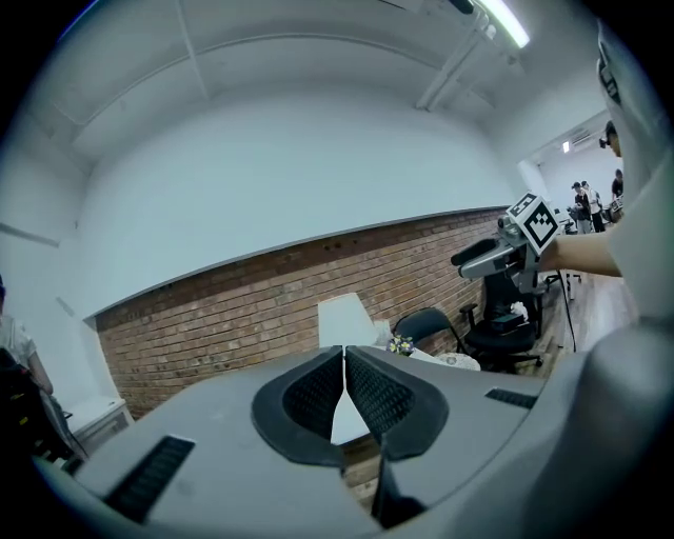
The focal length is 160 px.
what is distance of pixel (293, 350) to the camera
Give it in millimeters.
869

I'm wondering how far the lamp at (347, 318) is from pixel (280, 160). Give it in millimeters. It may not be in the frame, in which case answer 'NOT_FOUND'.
968

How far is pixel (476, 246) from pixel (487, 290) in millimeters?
1549

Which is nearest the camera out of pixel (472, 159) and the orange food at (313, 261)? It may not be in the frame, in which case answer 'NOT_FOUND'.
NOT_FOUND

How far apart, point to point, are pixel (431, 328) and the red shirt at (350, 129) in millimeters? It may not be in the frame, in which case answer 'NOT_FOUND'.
NOT_FOUND

